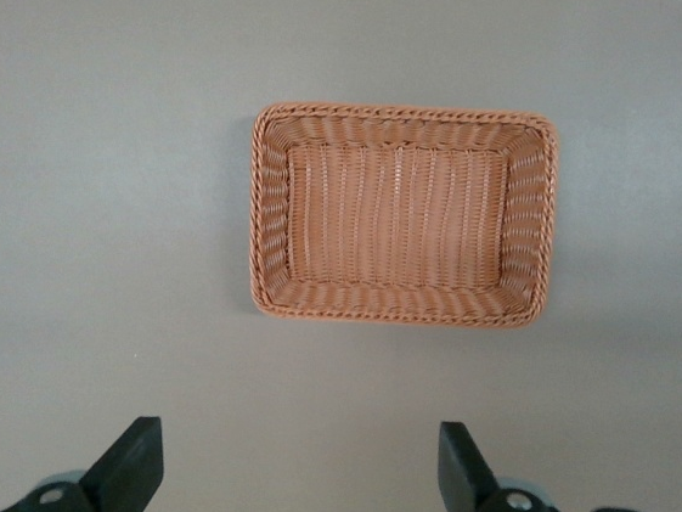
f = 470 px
**Sanity check: how long is the brown wicker basket @ column 395, row 214 really, in cm?**
34.5 centimetres

**I'm wondering whether the brown wicker basket @ column 395, row 214 is less wide than 50 centimetres. Answer yes or no.**
yes

**How far back from the lens is the brown wicker basket @ column 395, row 214, in cm?**
59.5 centimetres

